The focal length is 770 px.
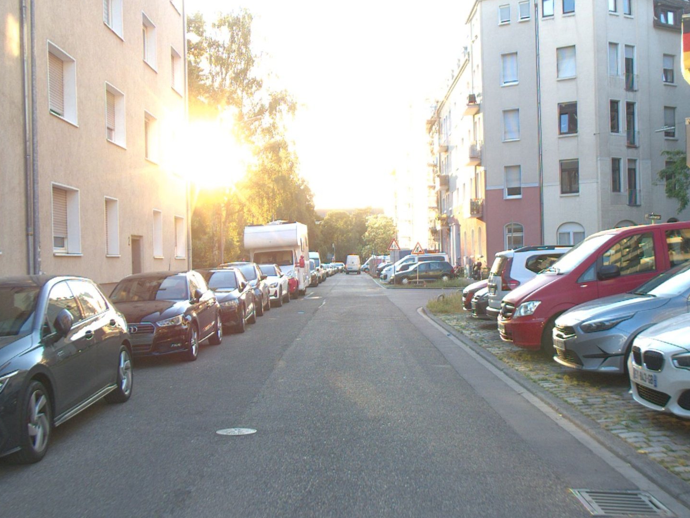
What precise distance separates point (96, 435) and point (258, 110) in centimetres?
4022

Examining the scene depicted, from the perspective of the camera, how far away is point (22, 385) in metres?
5.88

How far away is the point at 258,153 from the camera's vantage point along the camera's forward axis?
44558mm

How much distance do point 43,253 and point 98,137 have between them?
5129 millimetres

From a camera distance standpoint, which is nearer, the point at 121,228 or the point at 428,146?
the point at 121,228

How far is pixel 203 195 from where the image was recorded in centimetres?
3888

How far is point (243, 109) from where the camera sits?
45.2 meters

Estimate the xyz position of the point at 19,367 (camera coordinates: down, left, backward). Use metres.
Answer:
(0.78, 2.44, -5.88)

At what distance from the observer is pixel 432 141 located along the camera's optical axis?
76.2 meters

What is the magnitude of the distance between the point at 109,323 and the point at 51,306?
125 cm

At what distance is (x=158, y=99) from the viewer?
2753cm

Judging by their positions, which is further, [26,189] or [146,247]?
[146,247]

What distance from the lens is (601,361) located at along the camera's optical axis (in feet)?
29.3

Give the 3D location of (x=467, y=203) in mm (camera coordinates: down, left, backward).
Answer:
(-3676, -8469, -53245)

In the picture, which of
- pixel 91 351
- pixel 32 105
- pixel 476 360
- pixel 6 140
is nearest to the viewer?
pixel 91 351

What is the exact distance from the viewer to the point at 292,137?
50.8 metres

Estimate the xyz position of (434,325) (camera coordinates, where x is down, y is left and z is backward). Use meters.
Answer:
(1.46, -2.04, -17.52)

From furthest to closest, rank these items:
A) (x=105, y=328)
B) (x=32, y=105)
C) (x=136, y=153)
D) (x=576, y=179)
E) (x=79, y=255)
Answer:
(x=576, y=179), (x=136, y=153), (x=79, y=255), (x=32, y=105), (x=105, y=328)

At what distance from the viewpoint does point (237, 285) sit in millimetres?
17550

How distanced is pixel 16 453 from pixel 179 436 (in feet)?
4.20

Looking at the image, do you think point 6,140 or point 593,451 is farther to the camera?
point 6,140

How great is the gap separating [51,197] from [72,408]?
38.3ft

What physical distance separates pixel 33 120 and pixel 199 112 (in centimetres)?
2253
